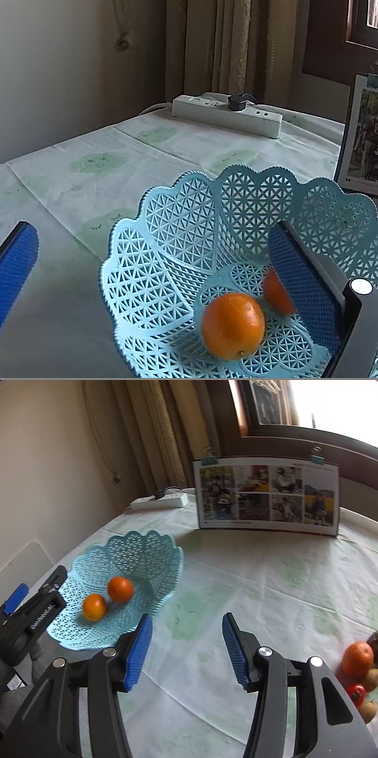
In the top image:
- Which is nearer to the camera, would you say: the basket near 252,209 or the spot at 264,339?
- the spot at 264,339
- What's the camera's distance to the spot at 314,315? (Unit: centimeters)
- 8.1 cm
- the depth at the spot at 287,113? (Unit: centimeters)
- 52.7 cm
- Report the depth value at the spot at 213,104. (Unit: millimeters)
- 488 mm
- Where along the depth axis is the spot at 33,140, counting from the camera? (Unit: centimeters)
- 62.8 cm
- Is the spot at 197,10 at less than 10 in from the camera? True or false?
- false
